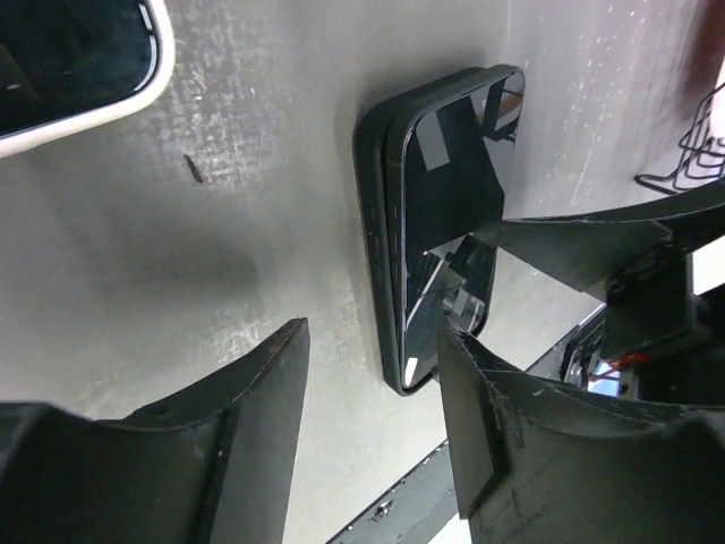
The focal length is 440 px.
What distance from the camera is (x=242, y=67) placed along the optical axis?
4.55 inches

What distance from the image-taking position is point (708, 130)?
0.386m

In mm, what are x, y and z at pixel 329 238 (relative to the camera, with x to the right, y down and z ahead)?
(-14, -12, 162)

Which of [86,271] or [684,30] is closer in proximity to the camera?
[86,271]

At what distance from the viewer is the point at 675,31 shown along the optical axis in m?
0.307

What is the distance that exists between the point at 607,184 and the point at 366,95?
26.7cm

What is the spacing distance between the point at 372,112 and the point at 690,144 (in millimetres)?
390

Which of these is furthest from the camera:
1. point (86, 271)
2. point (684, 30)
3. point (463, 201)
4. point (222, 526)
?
point (684, 30)

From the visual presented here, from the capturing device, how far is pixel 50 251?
0.102 meters

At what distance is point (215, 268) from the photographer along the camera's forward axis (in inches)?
5.31

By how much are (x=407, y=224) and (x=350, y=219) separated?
21 millimetres

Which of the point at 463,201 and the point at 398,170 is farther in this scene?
the point at 463,201

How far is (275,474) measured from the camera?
0.333 ft

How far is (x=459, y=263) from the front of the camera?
204mm

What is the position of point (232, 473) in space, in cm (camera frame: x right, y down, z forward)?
(-2.2, 3.3, 7.1)

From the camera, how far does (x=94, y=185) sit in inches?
4.06

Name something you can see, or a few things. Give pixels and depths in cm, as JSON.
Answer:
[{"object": "black case", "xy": [372, 228], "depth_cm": 16.5}, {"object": "phone", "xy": [453, 193], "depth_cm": 17.4}]

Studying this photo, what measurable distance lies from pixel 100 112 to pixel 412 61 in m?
0.105
